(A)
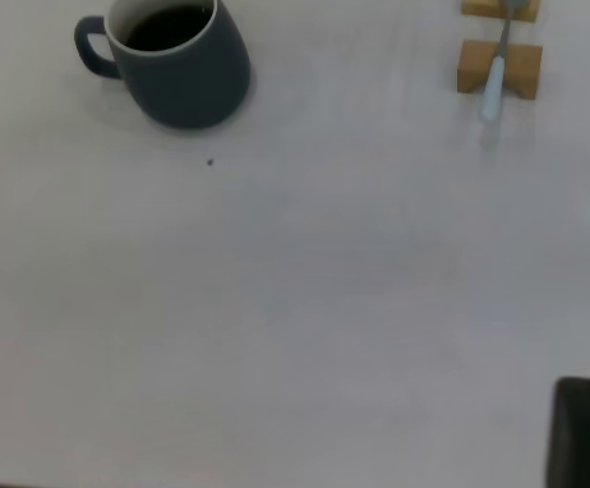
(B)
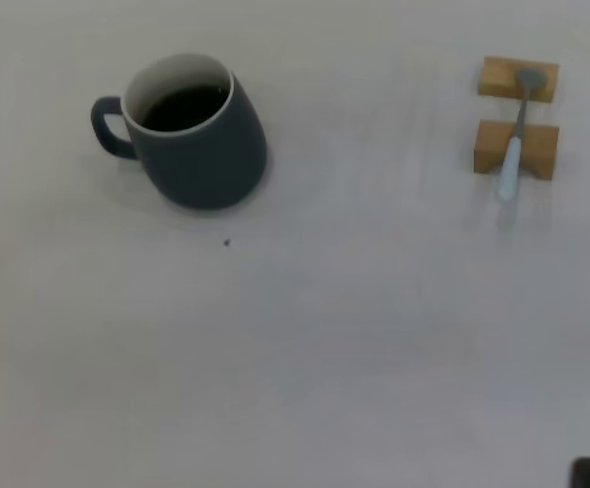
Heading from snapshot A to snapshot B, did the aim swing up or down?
Up.
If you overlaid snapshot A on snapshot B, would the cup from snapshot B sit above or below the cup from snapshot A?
Below.
